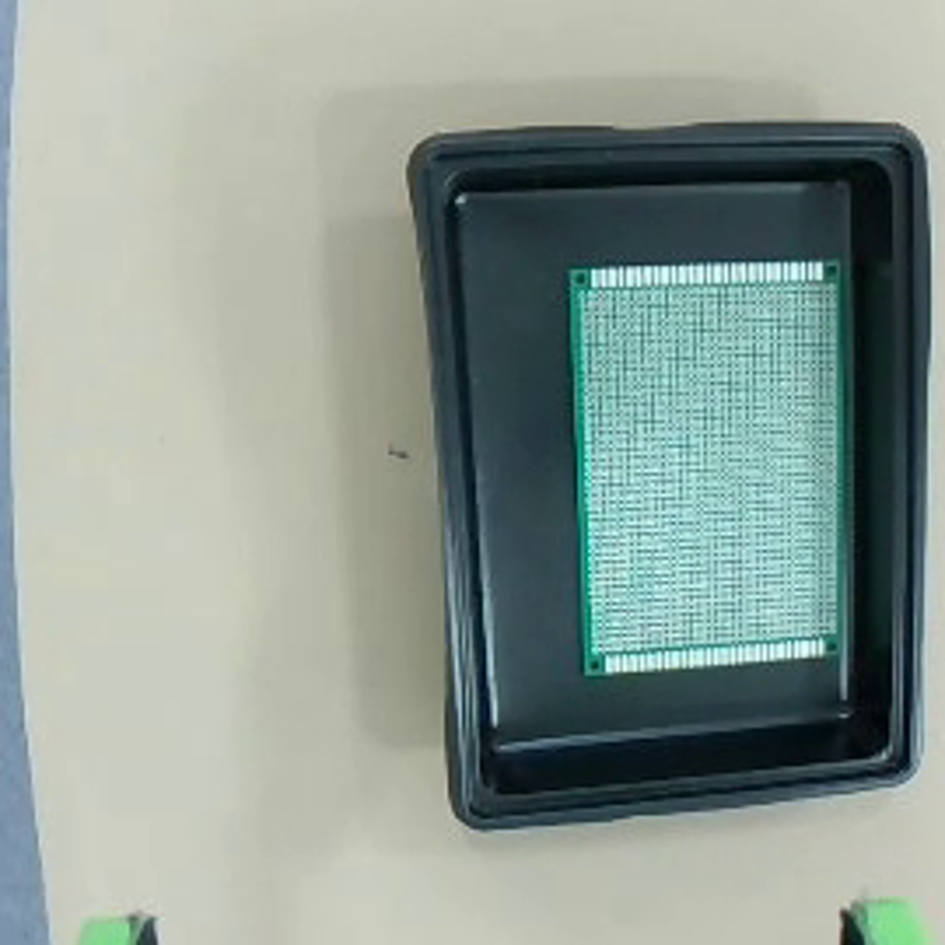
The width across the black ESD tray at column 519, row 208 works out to 13.1 centimeters.
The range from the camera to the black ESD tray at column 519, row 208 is 33.8 centimeters.
